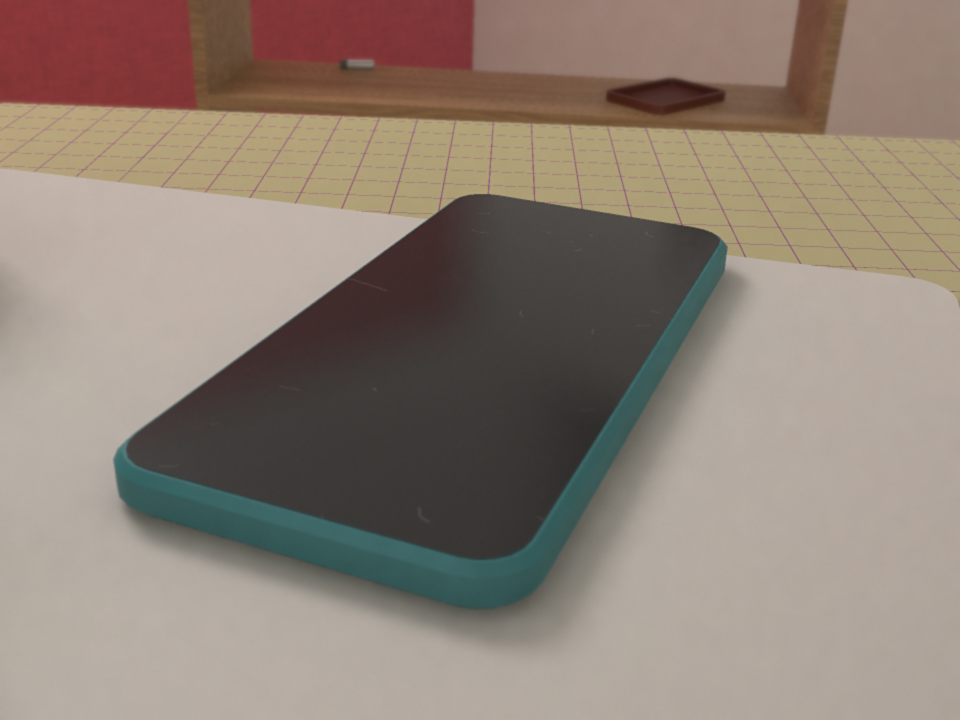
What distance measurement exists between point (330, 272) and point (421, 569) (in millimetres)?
120

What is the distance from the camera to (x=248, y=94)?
4.972 feet

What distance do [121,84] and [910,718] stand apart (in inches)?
121.19

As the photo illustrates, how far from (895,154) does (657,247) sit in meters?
0.15

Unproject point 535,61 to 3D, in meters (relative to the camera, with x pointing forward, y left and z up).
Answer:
(3.460, -0.171, 0.919)

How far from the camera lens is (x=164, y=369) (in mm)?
214

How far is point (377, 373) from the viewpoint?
0.649 ft

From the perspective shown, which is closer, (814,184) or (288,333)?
(288,333)

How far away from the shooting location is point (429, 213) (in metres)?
0.30

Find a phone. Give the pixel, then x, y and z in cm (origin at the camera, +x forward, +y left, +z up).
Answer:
(437, 400), at (19.0, 0.7, -0.7)

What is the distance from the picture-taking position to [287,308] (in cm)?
24.0

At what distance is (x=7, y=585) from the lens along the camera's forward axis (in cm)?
15.6

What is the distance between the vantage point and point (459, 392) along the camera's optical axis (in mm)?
193

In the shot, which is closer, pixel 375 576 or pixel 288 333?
pixel 375 576

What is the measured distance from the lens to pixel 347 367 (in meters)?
0.20

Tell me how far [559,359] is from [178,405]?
68 millimetres

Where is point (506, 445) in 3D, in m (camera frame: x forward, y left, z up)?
(0.178, -0.004, -0.014)

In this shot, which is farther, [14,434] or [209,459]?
[14,434]
